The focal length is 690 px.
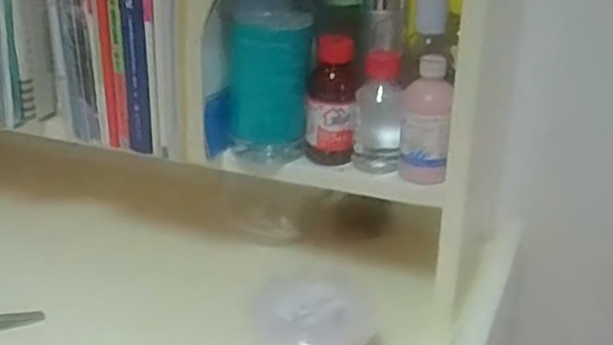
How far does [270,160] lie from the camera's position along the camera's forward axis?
0.64 meters

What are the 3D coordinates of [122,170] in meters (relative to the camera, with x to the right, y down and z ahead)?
(-0.235, -0.002, 0.891)

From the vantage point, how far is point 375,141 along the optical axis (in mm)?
628

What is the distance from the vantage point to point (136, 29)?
576 millimetres

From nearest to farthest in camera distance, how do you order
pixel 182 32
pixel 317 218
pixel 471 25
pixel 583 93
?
pixel 471 25
pixel 182 32
pixel 583 93
pixel 317 218

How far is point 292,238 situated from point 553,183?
0.907 ft

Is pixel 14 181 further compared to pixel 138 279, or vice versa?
pixel 14 181

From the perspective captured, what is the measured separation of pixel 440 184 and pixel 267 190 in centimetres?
22.8

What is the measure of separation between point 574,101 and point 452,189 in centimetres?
20.0

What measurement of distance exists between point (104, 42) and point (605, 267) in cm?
52.8

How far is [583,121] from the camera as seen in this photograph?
667 millimetres

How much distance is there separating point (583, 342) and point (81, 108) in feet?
1.83

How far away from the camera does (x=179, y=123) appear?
0.60 metres

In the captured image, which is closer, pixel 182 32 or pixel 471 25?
pixel 471 25

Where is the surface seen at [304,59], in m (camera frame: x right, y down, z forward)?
(-0.001, -0.094, 0.578)

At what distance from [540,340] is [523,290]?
0.06m

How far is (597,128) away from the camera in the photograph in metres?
0.66

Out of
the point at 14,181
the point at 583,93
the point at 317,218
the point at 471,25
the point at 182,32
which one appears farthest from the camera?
the point at 14,181

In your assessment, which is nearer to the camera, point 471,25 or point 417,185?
point 471,25

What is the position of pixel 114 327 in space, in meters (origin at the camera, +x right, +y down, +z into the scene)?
(-0.175, 0.142, 0.637)

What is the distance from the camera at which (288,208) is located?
0.73 meters

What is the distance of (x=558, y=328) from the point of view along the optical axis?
741 mm

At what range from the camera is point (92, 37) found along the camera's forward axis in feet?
1.97
